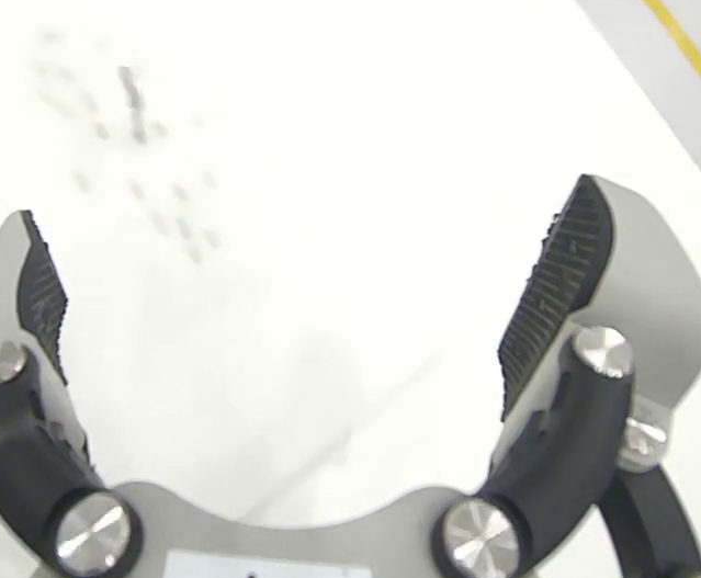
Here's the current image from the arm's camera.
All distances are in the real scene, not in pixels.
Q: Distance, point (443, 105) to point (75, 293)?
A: ~7.9 inches
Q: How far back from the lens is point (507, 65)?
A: ~11.7 inches
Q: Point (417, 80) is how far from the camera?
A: ~10.6 inches
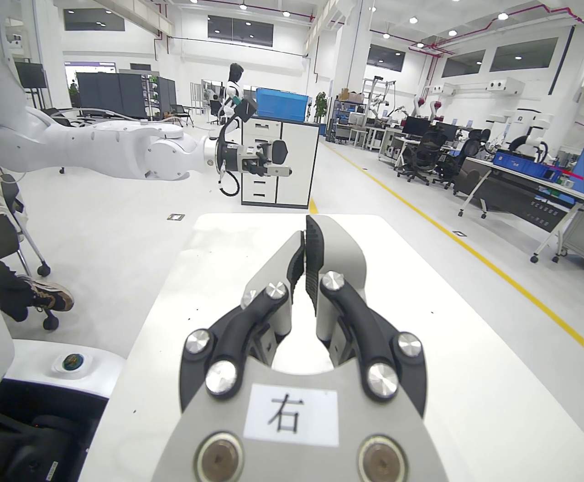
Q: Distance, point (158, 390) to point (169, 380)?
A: ~0.6 inches
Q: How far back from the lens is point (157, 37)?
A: ~203.1 inches
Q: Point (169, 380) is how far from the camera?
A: ~10.4 inches
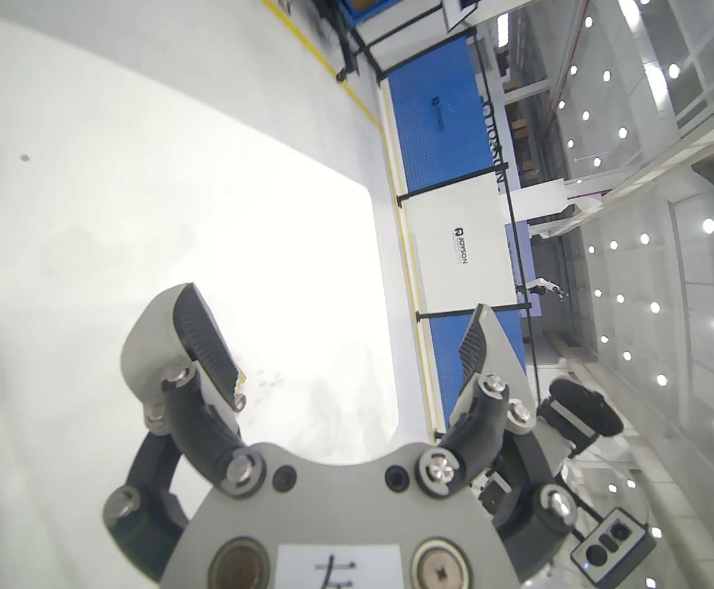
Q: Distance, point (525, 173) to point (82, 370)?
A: ~312.1 inches
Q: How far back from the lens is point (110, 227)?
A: ~7.4 inches
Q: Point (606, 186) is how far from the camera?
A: ~176.3 inches
